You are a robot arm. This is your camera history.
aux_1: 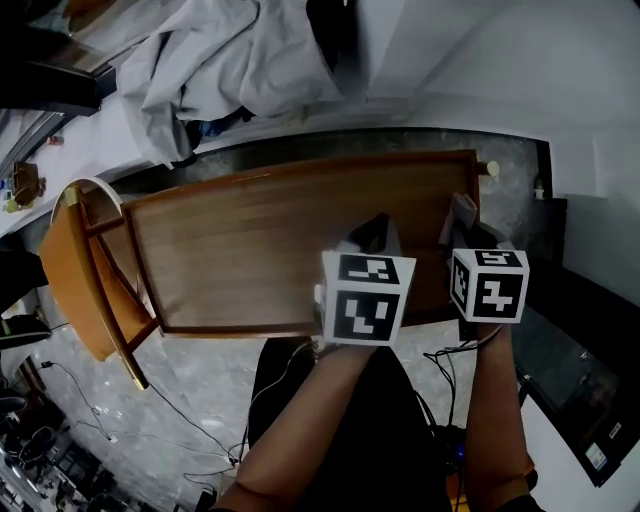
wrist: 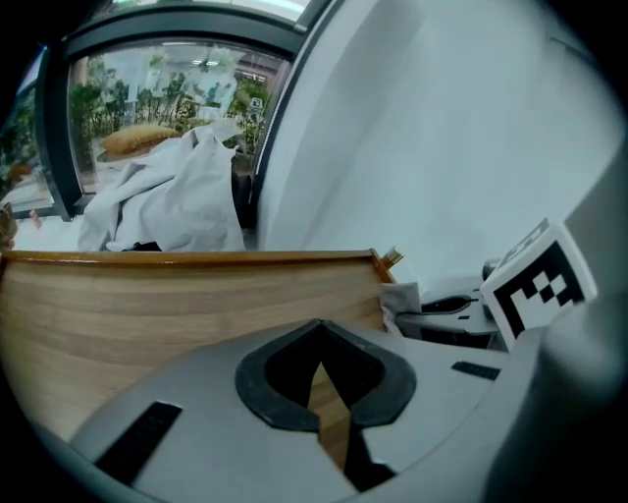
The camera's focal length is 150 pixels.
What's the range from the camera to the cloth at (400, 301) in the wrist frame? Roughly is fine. It's 7 inches away.
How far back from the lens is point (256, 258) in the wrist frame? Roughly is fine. About 6 inches.
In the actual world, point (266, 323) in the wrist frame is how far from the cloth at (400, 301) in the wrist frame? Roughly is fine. Around 6 inches.
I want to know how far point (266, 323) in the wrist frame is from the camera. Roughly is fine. 5 inches or so.
